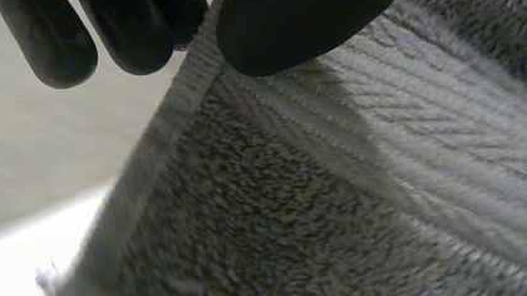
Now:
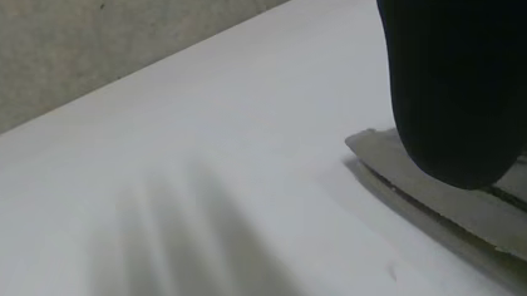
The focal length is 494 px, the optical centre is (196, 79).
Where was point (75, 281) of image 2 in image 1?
out of view
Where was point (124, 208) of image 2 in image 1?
out of view
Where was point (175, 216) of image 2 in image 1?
out of view
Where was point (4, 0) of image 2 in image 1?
out of view
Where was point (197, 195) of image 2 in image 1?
out of view
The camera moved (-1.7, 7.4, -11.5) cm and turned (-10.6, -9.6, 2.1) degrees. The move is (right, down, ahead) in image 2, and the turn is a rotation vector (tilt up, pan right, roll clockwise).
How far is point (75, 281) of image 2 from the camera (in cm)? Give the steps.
Match in image 1: out of view, so can't triangulate
Depth by eye ≈ 28.8 cm
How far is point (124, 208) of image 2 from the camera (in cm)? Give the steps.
Match in image 1: out of view, so can't triangulate
Depth by eye ≈ 34.4 cm
